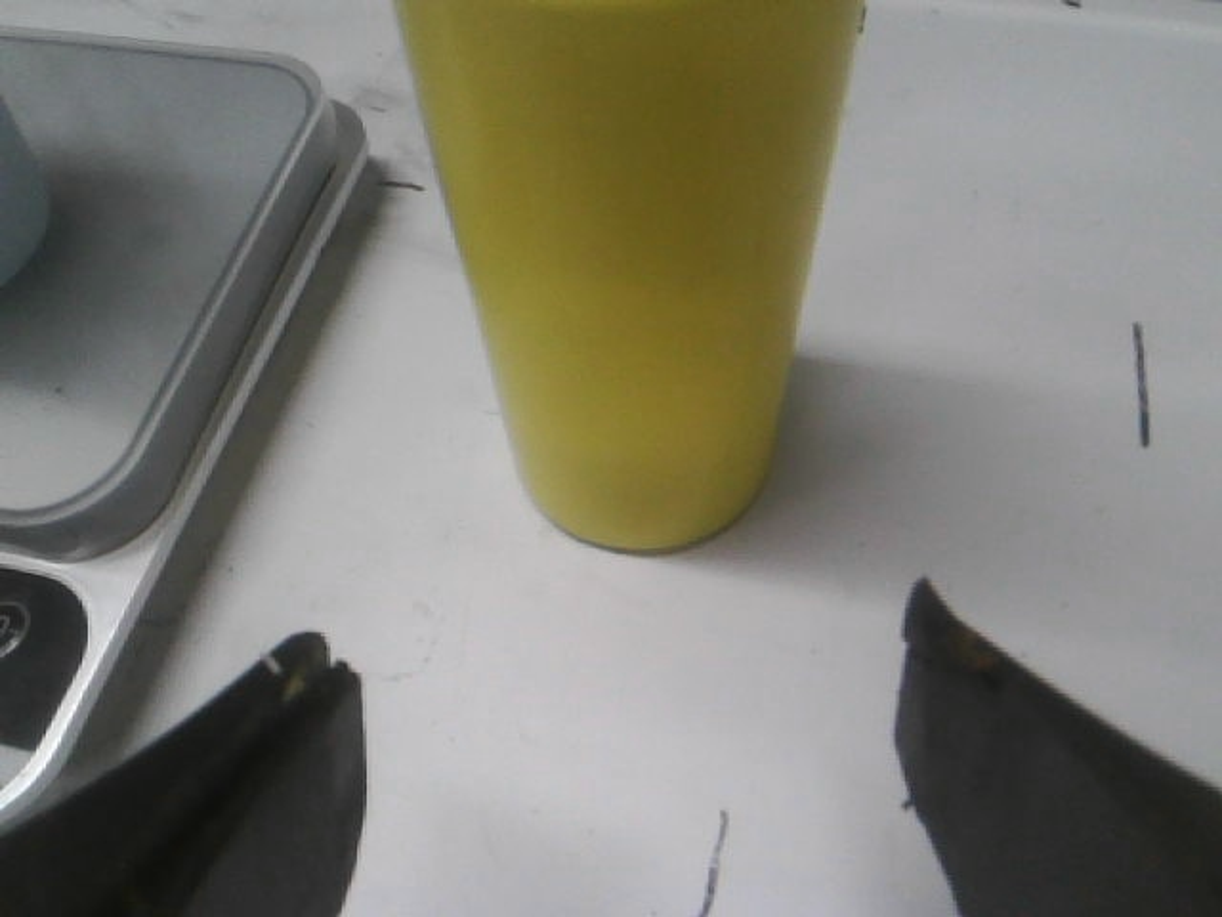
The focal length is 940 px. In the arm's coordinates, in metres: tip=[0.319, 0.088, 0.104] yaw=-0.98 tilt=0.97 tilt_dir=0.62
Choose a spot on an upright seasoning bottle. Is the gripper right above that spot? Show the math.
Upright seasoning bottle: pixel (638, 268)
Going straight down, the gripper lands at: (650, 840)
Gap right in the image ~ 0.003 m
Gap up in the image ~ 0.057 m
Image right, in the arm's axes = (cos(yaw), sin(yaw)) = (cos(-0.98), sin(-0.98)) = (0.557, -0.830)
Image up, in the arm's axes = (-sin(yaw), cos(yaw)) = (0.830, 0.557)
Move = gap right * image right + gap up * image up = 0.003 * (0.557, -0.830) + 0.057 * (0.830, 0.557) = (0.049, 0.029) m
Target = tip + move = (0.319, 0.088) + (0.049, 0.029) = (0.368, 0.117) m
Length of the move = sqrt(0.049**2 + 0.029**2) = 0.057 m
Lined up (within 0.02 m)? 0.057 >= 0.02, so no
